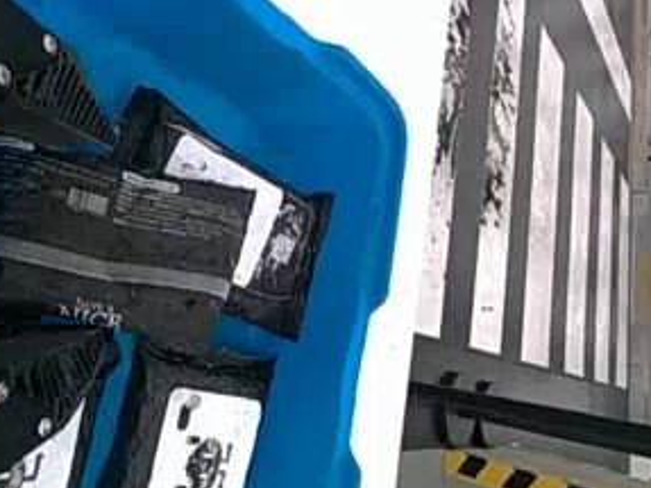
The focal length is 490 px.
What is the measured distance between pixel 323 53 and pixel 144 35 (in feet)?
0.29

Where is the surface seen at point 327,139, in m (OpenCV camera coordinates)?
(0.000, -0.062, 0.290)

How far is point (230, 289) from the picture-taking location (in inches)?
9.47

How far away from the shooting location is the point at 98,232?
18.1 centimetres

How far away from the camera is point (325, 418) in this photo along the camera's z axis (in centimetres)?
25.5

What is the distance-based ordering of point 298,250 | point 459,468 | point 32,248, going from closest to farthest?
point 32,248
point 298,250
point 459,468

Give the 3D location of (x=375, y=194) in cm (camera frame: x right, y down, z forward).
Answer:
(2.7, -2.8, 28.1)

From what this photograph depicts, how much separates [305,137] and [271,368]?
13.4cm

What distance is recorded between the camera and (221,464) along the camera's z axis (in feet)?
0.75

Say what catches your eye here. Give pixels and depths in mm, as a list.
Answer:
- black package (87, 234): 178 mm

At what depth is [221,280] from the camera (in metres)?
0.22

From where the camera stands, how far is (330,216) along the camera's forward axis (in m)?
0.29

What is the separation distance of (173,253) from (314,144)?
0.12 metres

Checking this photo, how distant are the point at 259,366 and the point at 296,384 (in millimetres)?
26

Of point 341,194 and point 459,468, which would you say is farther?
point 459,468

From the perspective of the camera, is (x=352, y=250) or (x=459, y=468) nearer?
(x=352, y=250)

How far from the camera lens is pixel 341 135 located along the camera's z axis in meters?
0.29

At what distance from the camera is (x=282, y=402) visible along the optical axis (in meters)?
0.27
